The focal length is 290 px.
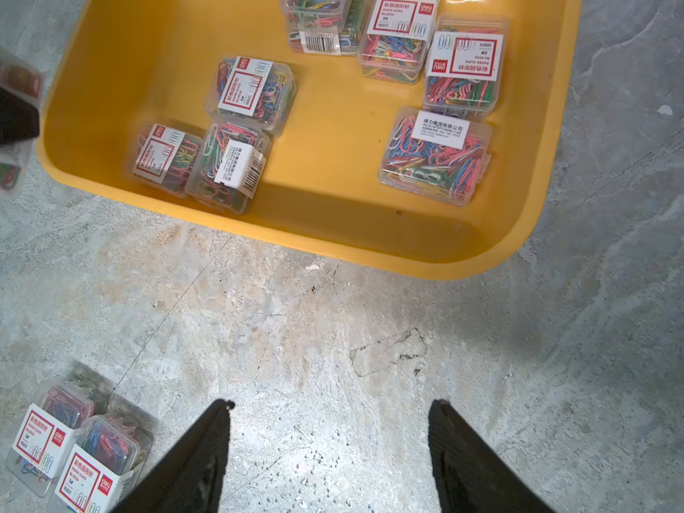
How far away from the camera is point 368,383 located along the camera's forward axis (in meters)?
0.216

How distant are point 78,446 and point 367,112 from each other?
34.2 centimetres

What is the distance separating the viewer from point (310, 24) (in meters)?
0.234

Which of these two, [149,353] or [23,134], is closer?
[23,134]

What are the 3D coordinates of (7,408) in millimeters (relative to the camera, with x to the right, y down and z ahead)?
(-316, 134, 253)

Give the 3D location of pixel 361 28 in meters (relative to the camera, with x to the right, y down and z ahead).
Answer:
(0.015, -0.177, 0.239)

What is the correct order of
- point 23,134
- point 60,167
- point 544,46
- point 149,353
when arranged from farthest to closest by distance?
point 149,353, point 60,167, point 544,46, point 23,134

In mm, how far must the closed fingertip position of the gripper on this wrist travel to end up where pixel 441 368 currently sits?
141

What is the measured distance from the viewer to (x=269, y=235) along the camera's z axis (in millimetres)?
165

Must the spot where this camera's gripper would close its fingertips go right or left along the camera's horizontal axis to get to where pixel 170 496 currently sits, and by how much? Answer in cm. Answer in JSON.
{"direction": "left", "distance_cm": 3.1}

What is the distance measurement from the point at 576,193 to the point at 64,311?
1.460ft

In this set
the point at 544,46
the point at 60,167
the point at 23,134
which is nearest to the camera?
the point at 23,134

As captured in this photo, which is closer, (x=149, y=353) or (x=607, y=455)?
(x=607, y=455)

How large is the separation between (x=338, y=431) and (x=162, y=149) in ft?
0.853

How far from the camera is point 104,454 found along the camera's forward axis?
0.210m

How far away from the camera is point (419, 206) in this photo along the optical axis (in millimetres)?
230

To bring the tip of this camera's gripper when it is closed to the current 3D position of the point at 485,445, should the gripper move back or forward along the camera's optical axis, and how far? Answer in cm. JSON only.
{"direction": "back", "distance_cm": 1.8}

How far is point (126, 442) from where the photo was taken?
0.214m

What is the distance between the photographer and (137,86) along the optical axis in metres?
0.276

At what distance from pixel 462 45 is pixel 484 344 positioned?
0.203 metres

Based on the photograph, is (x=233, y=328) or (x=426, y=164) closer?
(x=426, y=164)

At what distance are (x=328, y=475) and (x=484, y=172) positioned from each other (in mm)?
231

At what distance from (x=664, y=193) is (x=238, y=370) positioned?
1.084 feet

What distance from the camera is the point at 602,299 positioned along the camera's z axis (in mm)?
205

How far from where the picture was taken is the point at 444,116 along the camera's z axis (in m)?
0.210

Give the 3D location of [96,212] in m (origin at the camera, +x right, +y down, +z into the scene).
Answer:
(-0.244, -0.041, 0.270)

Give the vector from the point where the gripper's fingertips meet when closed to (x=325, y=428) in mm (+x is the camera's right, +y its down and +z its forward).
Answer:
(-7, 69, 120)
